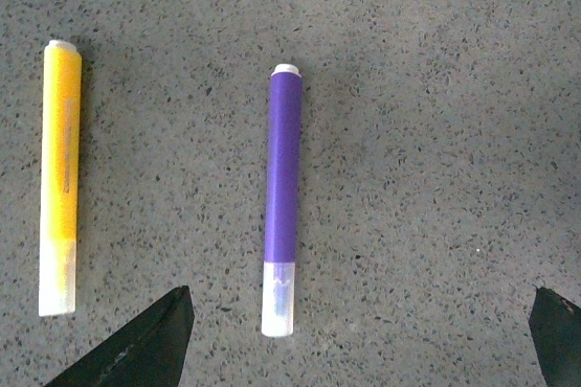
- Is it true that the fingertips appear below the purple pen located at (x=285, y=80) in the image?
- Yes.
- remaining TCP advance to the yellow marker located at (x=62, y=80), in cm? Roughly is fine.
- 13 centimeters.
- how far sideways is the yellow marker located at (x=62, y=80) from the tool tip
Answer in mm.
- 131 millimeters left.
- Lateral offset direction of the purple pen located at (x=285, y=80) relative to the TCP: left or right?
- Left.
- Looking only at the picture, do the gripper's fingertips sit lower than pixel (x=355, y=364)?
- No.
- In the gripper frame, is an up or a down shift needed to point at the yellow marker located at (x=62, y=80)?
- Up.
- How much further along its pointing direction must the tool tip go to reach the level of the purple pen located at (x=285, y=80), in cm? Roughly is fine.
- 13 centimeters.
